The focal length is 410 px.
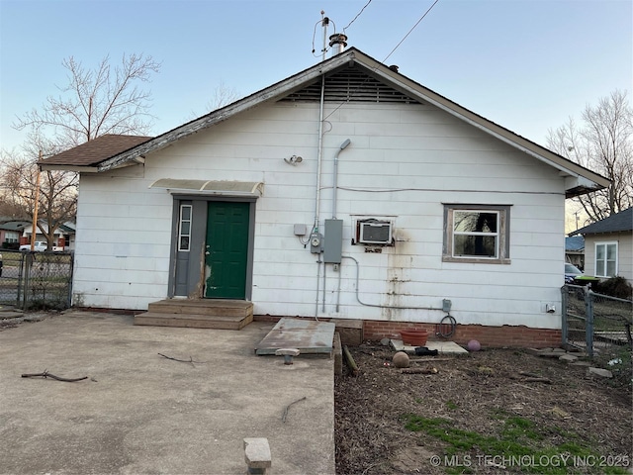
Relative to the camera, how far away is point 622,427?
4340 mm

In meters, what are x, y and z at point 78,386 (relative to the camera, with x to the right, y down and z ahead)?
(-2.27, 1.42, 3.92)

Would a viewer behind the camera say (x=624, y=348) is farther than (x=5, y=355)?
Yes

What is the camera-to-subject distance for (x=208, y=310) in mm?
7336

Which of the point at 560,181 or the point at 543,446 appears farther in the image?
the point at 560,181

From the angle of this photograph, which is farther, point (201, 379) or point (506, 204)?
point (506, 204)

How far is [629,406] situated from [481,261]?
11.1 feet

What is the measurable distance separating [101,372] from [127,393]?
2.61 ft

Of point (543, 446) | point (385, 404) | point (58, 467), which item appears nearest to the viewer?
point (58, 467)

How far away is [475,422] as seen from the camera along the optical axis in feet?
14.1

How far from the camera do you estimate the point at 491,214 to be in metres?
8.00

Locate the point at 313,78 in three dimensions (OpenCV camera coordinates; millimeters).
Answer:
(-67, -3053, 7902)

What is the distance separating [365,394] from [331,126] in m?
5.21

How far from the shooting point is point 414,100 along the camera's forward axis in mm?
8133

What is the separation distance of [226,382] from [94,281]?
5456 mm

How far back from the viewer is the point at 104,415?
3277mm

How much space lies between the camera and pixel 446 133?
26.5ft

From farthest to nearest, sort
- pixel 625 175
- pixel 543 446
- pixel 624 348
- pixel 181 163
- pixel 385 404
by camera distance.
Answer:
pixel 625 175 > pixel 181 163 > pixel 624 348 > pixel 385 404 > pixel 543 446

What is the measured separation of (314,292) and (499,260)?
3.62 metres

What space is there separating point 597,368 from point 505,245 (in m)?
2.51

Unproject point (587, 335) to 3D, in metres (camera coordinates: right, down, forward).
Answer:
(4.68, 1.70, 7.09)

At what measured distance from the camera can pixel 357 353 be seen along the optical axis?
711 cm

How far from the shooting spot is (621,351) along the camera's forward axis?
6.67 metres
